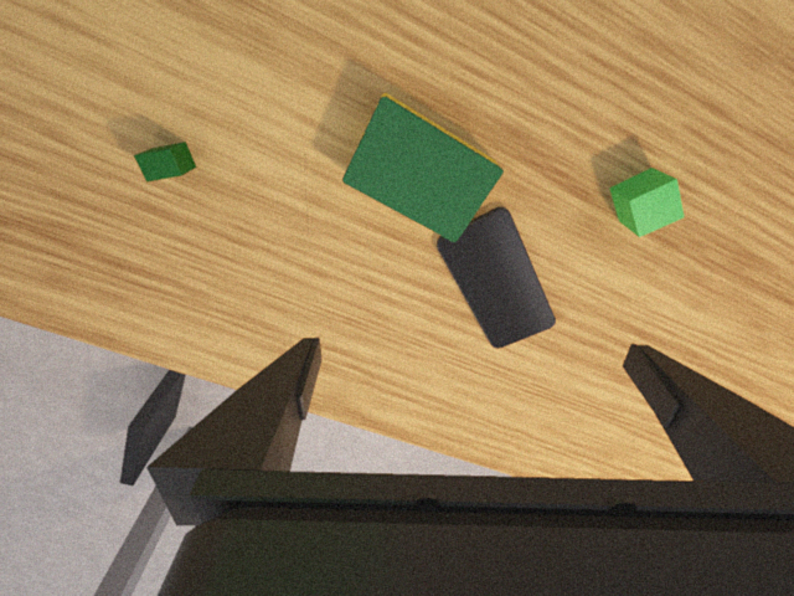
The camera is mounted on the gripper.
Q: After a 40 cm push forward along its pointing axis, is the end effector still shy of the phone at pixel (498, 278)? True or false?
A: false
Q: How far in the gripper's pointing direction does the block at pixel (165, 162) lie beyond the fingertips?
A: 22.6 cm or so.
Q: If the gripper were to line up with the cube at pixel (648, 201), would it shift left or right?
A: For the cube at pixel (648, 201), it's right.
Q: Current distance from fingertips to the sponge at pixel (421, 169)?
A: I estimate 22.7 cm.
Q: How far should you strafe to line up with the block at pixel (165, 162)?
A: Looks like 21.1 cm left.
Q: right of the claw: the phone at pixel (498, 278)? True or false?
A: true
